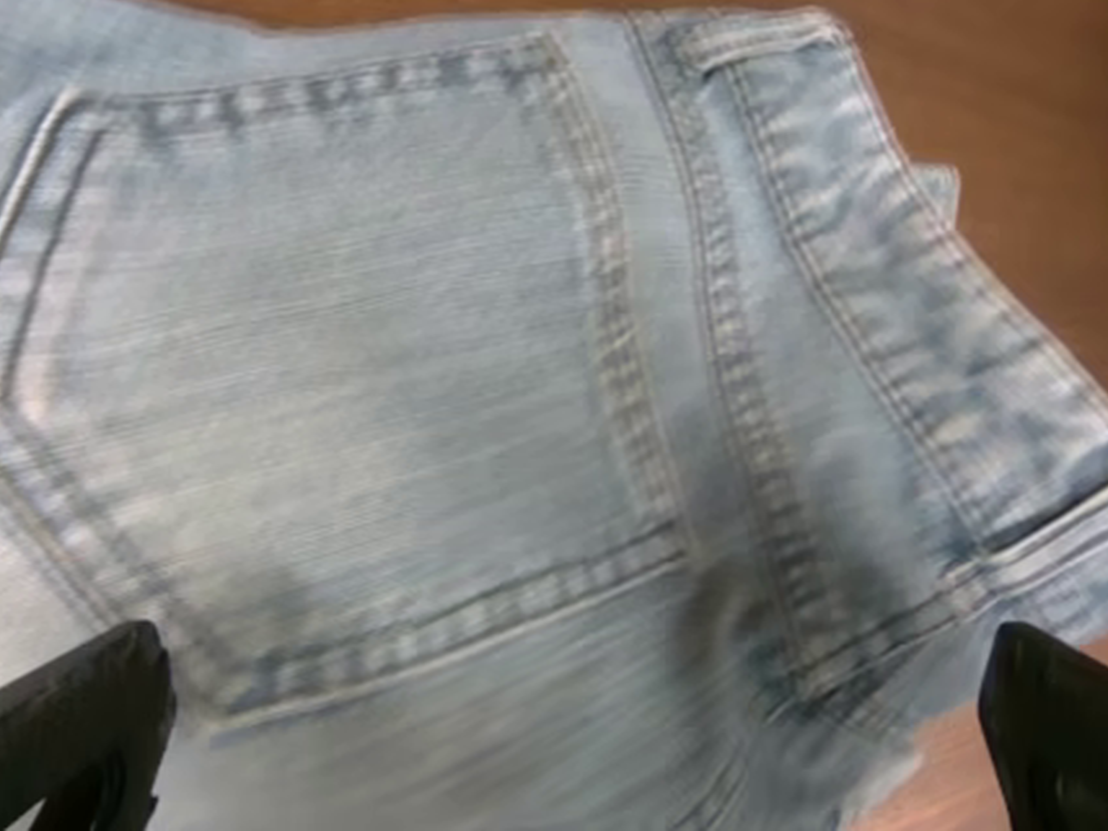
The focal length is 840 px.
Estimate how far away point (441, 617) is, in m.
0.21
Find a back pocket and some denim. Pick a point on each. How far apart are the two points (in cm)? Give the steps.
Back pocket: pixel (291, 405), depth: about 19.8 cm
Denim: pixel (446, 353), depth: about 21.8 cm
Gap across the image: about 3.6 cm
Depth gap = 21.8 - 19.8 = 2.0 cm
Straight-line distance = sqrt(gap across the image^2 + depth gap^2) = sqrt(3.6^2 + 2.0^2) = 4.1 cm
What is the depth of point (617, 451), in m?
0.24
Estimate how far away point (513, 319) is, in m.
0.23
